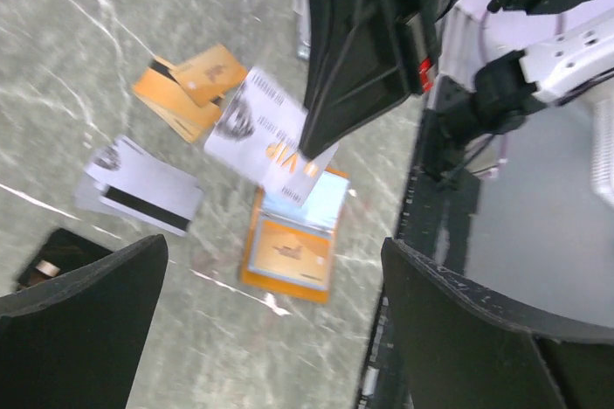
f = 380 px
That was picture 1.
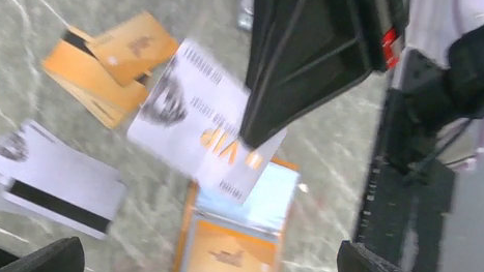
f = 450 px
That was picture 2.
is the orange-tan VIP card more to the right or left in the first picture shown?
left
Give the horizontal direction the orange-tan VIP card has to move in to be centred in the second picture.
right
